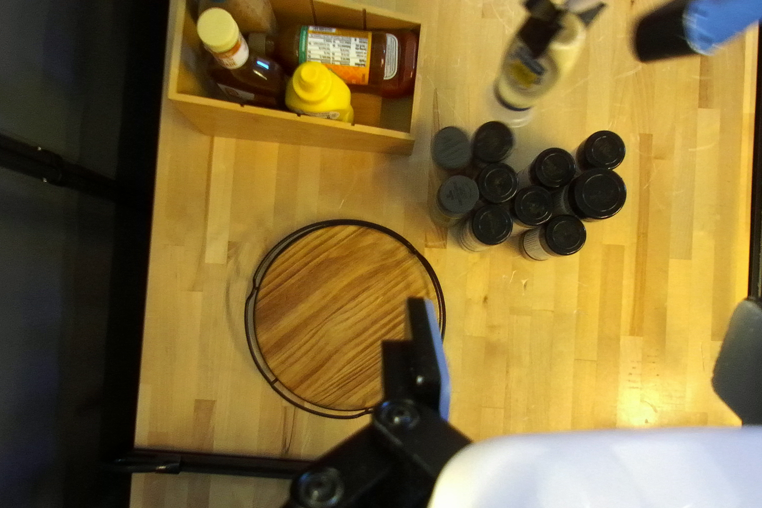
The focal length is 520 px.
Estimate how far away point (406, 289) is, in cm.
64.5
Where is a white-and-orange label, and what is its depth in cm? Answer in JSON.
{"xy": [336, 50], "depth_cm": 56.7}
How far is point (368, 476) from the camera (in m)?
0.10
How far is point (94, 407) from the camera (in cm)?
82.1
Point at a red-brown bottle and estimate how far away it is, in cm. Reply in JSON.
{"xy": [391, 62], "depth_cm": 61.8}
